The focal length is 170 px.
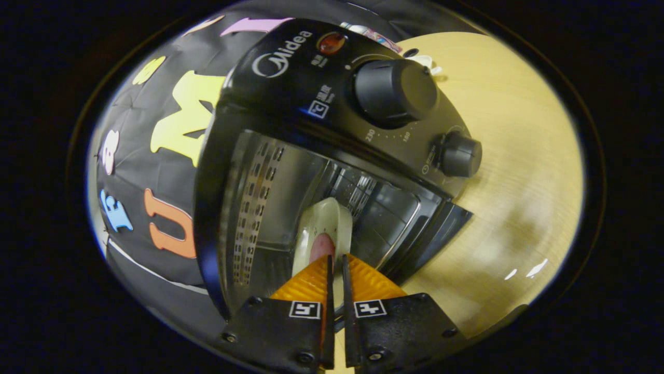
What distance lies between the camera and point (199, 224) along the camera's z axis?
0.07 m

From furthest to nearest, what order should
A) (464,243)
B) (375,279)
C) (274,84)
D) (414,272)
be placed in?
(414,272) → (464,243) → (375,279) → (274,84)

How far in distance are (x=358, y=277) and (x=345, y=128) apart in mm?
103

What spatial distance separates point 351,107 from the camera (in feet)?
0.19

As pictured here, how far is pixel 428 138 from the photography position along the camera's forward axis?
0.08 meters

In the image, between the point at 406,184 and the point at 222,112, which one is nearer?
the point at 222,112

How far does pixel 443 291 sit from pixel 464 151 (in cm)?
14.0

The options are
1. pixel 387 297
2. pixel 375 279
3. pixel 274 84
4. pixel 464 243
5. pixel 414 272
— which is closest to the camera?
pixel 274 84

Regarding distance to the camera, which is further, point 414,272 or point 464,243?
point 414,272

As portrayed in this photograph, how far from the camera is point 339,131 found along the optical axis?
6.3 cm

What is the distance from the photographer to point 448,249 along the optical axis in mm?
127

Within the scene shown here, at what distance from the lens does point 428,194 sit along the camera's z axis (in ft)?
0.36

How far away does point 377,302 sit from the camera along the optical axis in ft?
0.20

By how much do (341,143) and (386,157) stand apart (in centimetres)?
2.4

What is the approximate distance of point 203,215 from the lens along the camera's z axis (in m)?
0.07

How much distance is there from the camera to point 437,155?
8.9 cm

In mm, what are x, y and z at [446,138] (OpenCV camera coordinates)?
(74, -38, 86)

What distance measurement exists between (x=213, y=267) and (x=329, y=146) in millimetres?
116

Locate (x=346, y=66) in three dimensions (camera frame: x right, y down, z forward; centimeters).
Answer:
(0.5, -5.7, 5.0)

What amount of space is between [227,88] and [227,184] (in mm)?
49

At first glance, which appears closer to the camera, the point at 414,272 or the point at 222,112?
the point at 222,112

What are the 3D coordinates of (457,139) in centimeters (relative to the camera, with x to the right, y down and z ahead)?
(8.0, -3.7, 8.1)

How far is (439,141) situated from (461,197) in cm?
9.8
